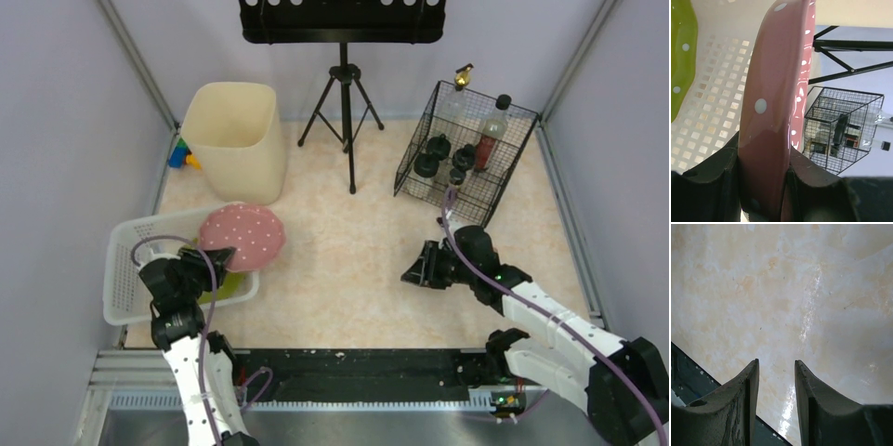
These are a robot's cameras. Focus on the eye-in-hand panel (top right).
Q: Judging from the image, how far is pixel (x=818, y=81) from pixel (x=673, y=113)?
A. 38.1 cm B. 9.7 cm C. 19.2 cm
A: A. 38.1 cm
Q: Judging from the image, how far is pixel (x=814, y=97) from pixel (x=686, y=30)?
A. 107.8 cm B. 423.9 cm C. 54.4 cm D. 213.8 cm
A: C. 54.4 cm
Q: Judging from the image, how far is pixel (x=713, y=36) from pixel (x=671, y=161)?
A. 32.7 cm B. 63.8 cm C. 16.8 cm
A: C. 16.8 cm
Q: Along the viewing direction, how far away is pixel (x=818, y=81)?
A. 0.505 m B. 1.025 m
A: A. 0.505 m
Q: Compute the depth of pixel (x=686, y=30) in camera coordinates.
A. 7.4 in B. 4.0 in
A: A. 7.4 in
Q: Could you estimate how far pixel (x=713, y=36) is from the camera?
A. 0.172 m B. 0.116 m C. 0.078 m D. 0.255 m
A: D. 0.255 m
